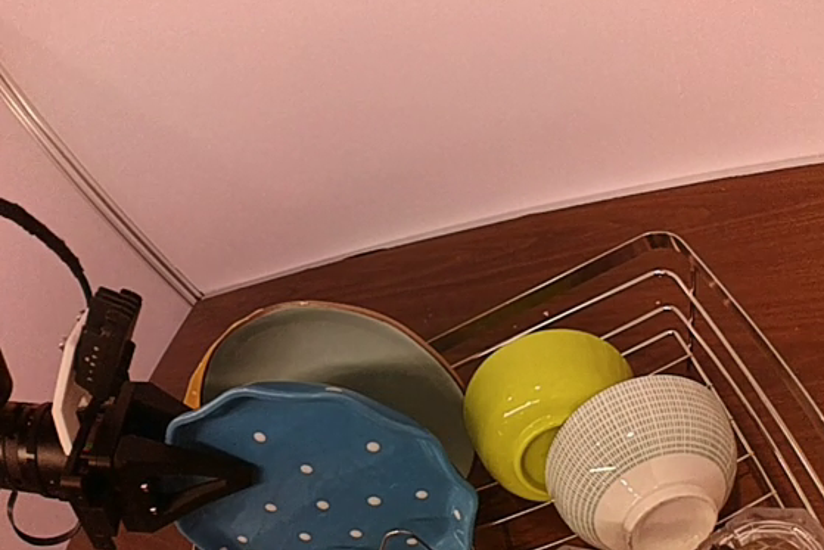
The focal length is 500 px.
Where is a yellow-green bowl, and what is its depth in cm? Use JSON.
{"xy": [538, 404], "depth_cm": 26.7}
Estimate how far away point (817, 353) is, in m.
0.31
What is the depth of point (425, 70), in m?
0.50
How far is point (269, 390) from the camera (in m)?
0.23
